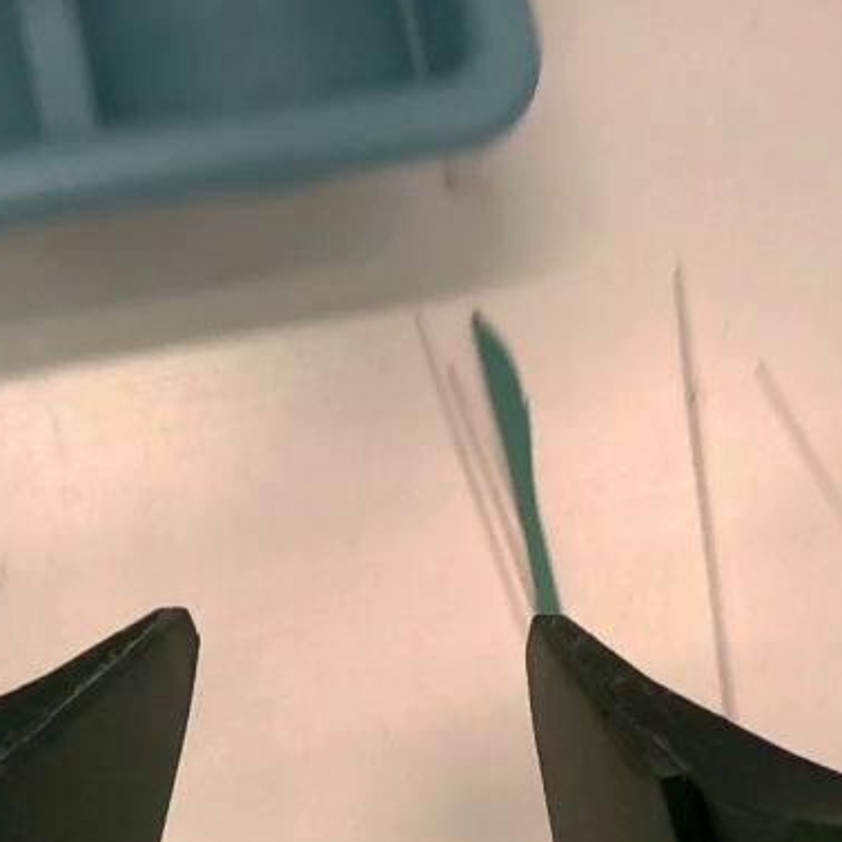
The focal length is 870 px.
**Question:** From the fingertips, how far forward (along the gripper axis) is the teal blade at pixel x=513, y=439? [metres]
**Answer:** 0.153

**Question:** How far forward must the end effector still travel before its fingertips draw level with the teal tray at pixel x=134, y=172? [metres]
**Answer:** 0.133

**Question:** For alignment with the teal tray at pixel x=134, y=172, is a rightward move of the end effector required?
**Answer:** no

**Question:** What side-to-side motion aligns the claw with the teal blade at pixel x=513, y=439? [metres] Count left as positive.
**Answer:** -0.050

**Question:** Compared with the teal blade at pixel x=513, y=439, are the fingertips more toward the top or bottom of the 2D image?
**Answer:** bottom

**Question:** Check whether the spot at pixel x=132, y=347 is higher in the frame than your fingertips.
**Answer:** yes

